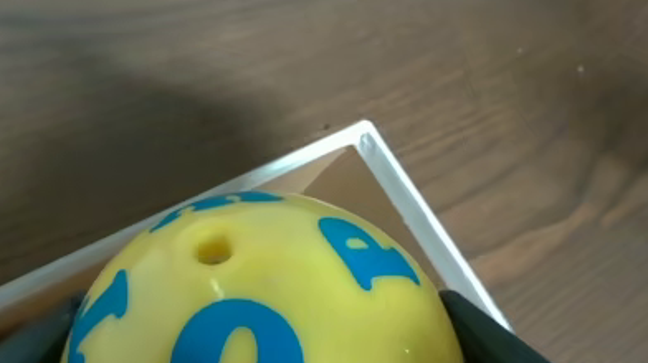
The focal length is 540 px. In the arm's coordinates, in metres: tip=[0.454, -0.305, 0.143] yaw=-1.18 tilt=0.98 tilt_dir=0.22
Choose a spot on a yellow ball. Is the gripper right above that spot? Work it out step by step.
Yellow ball: pixel (260, 330)
Spot straight below the gripper: (252, 321)
Error right in the picture ≈ -0.006 m
Error up in the picture ≈ -0.006 m
Picture right, in the arm's axes = (cos(yaw), sin(yaw)) = (cos(-1.18), sin(-1.18)) = (0.381, -0.925)
Picture up, in the arm's axes = (-sin(yaw), cos(yaw)) = (0.925, 0.381)
Move = error right × picture right + error up × picture up = -0.006 × (0.381, -0.925) + (-0.006) × (0.925, 0.381) = (-0.008, 0.003) m
Goal = tip + move = (0.454, -0.305) + (-0.008, 0.003) = (0.446, -0.302) m
Length of the move = √((-0.008)² + 0.003²) = 0.009 m
Lined up (within 0.02 m)? 0.009 < 0.02, so yes
